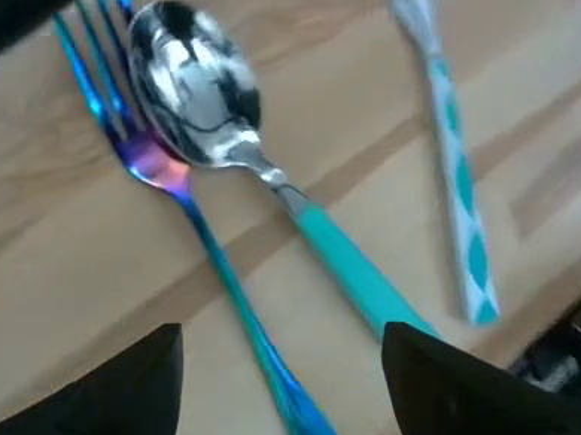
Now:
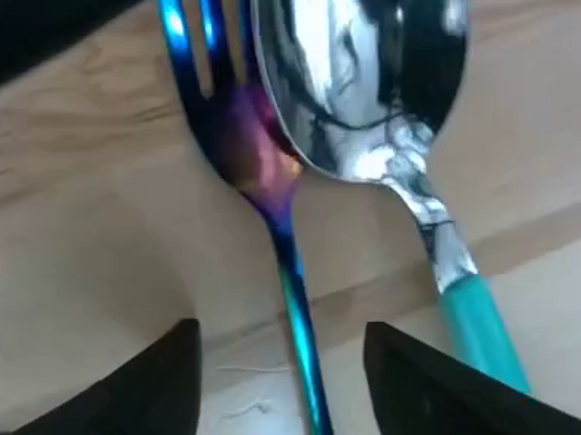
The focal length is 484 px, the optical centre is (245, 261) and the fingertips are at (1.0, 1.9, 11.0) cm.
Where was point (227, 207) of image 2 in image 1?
[155, 203]
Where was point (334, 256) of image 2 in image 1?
[228, 217]
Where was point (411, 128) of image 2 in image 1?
[243, 126]
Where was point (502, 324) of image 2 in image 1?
[345, 236]
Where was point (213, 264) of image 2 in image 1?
[157, 238]
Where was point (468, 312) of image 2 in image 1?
[317, 230]
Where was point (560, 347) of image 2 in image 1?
[391, 246]
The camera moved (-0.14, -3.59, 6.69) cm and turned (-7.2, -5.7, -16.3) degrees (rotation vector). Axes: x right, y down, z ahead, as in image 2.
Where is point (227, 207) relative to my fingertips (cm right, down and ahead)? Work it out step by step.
In image 1: (155, 203)
Lens distortion: small
Corrected for the turn = (155, 203) rotated by (7.2, 5.7, 16.3) degrees = (231, 125)
Shift in y = 125 - 207 = -82 px
Pixels from centre = 125 - 261 = -136 px
Depth = (focal length · move down - pixels from centre · move ahead) / shift = (484 · (-3.59) - (-136) · 6.69) / (-82) = (-1737.56 - (-909.84)) / (-82) = -827.72 / (-82) = 10.1 cm
Right of the camera = (x - centre x) · depth / focal length = (227 - 245) · 10.1 / 484 = -0.4 cm
Down from the camera = (y - centre y) · depth / focal length = (207 - 261) · 10.1 / 484 = -1.1 cm
From the fingertips = (right, down, depth) - fingertips = (-0.4, -1.1, 10.1) - (1.0, 1.9, 11.0) = (-1.4, -3.0, -0.9) cm
Between the fingers? no
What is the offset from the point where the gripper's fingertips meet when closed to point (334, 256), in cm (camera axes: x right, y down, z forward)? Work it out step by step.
In image 1: (228, 217)
Lens distortion: small
Corrected for the turn = (228, 217) rotated by (7.2, 5.7, 16.3) degrees = (298, 159)
Shift in y = 159 - 256 = -97 px
Pixels from centre = 159 - 261 = -102 px
Depth = (focal length · move down - pixels from centre · move ahead) / shift = (484 · (-3.59) - (-102) · 6.69) / (-97) = (-1737.56 - (-682.38)) / (-97) = -1055.18 / (-97) = 10.9 cm
Right of the camera = (x - centre x) · depth / focal length = (334 - 245) · 10.9 / 484 = 2.0 cm
Down from the camera = (y - centre y) · depth / focal length = (256 - 261) · 10.9 / 484 = -0.1 cm
From the fingertips = (right, down, depth) - fingertips = (2.0, -0.1, 10.9) - (1.0, 1.9, 11.0) = (1.0, -2.0, -0.1) cm
Between the fingers? no
